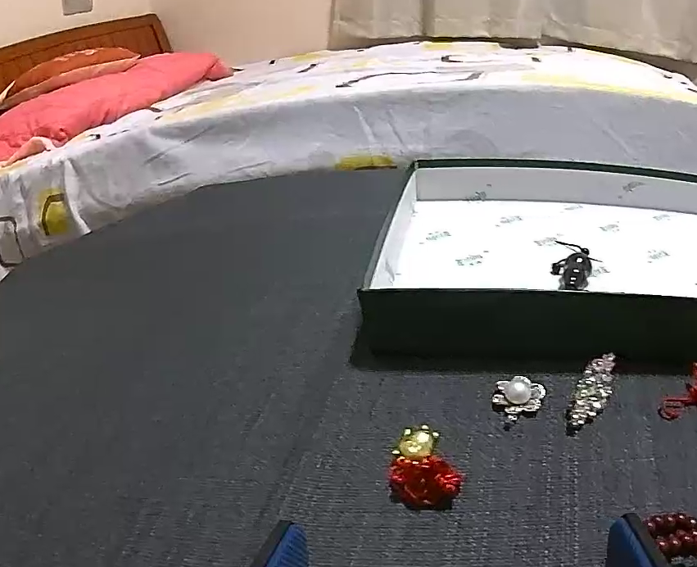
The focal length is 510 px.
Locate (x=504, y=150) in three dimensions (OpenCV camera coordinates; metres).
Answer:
(0.174, -0.163, 0.560)

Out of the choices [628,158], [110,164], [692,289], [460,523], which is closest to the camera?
[460,523]

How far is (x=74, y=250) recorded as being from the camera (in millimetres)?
495

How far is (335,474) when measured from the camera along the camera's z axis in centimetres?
17.5

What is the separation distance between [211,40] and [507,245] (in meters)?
2.151

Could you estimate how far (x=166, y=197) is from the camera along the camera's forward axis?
69.3cm

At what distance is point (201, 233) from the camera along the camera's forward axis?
442 millimetres

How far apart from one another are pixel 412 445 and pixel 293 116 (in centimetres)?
54.6

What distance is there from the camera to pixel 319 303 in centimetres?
28.6

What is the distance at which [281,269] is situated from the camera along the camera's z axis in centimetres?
33.8

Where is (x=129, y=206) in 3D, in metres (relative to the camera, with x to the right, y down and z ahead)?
(-0.336, -0.131, 0.715)

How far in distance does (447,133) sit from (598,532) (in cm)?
51.7

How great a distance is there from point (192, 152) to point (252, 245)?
364mm

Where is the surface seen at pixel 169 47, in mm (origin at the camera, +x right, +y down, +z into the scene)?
(-868, -1116, 2054)

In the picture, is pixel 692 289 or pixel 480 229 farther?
pixel 480 229

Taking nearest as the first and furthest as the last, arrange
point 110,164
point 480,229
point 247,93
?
point 480,229 < point 110,164 < point 247,93

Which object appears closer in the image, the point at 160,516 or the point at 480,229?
the point at 160,516

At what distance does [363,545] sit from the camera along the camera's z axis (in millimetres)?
146

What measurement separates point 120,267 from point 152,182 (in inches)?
13.11

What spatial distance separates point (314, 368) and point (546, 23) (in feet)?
6.128

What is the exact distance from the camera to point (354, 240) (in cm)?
36.5

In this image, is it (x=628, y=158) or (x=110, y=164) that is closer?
(x=628, y=158)

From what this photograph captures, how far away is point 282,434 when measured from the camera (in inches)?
7.79
